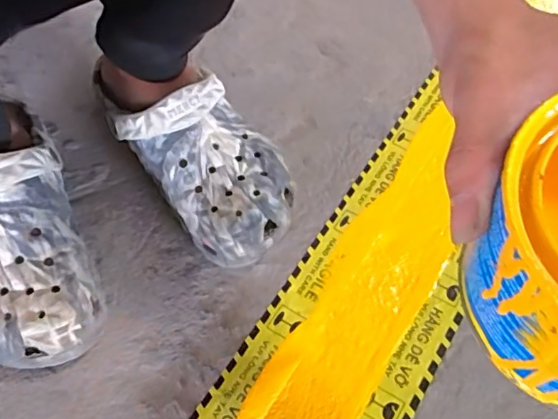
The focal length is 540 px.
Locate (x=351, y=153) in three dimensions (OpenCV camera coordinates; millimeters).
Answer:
(71, -52, 529)

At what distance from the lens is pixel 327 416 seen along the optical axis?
1.275 ft

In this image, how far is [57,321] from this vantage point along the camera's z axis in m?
0.389

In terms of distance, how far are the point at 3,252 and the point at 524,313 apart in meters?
0.371

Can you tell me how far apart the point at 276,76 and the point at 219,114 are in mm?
127

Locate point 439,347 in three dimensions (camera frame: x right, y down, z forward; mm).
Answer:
(127, 110, 414)

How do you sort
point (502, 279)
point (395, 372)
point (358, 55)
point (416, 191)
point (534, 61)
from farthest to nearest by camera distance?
1. point (358, 55)
2. point (416, 191)
3. point (395, 372)
4. point (534, 61)
5. point (502, 279)

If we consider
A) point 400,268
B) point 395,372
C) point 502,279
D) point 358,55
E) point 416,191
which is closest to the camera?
point 502,279

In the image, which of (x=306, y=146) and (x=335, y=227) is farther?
(x=306, y=146)

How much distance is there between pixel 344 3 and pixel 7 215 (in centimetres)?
44.0

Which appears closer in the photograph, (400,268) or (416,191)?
(400,268)

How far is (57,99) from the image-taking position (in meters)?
0.578

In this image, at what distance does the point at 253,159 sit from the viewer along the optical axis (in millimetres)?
471

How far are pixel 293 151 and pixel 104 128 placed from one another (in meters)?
0.184

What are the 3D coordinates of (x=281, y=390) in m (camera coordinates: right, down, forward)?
(0.003, 0.139, 0.402)

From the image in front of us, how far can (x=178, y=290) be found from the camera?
45.6 cm

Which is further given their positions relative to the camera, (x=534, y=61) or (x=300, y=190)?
(x=300, y=190)

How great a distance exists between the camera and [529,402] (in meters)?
0.385

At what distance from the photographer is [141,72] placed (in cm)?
45.8

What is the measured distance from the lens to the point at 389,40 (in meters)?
0.618

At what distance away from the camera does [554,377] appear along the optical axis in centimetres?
17.5

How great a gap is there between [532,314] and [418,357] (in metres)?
0.264

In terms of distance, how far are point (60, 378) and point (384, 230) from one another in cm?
29.0
